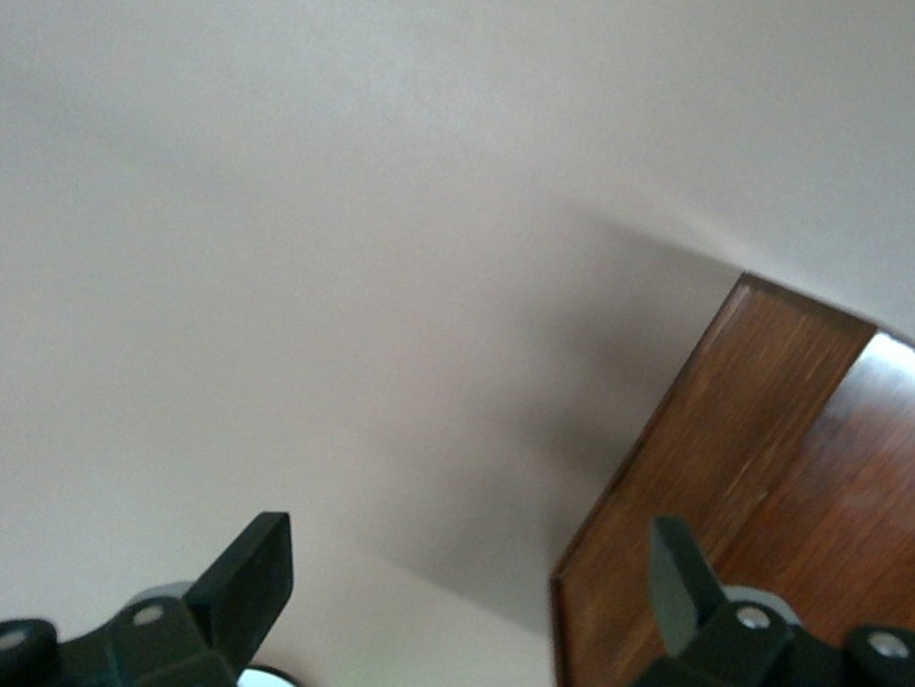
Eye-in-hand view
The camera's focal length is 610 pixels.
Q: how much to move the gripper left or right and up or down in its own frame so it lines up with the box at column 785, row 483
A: The gripper should go 0.166 m to the right and 0.047 m down.
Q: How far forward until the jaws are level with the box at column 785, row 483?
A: The box at column 785, row 483: 0.173 m.
